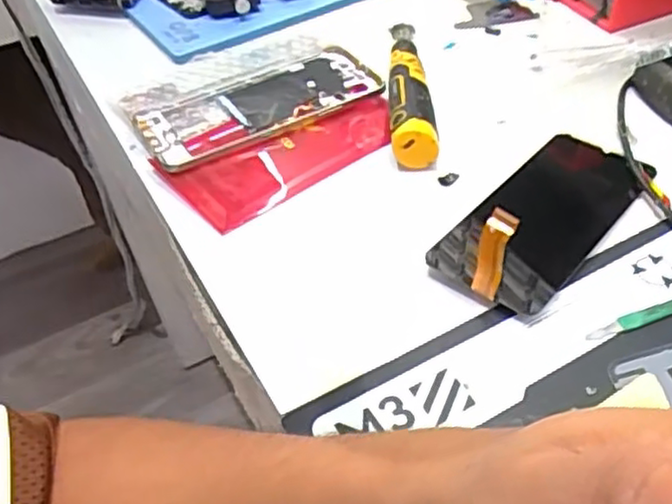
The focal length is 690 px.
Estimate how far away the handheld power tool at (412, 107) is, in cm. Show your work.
Edge pixels: (401, 24), (418, 172)
True size parallel to the image plane ≈ 10.5 cm
Size in pixels = √((418 - 401)² + (172 - 24)²) = 149 px
Depth = focal length · true size / size in pixels = 690 · 10.5 / 149 = 48.6 cm
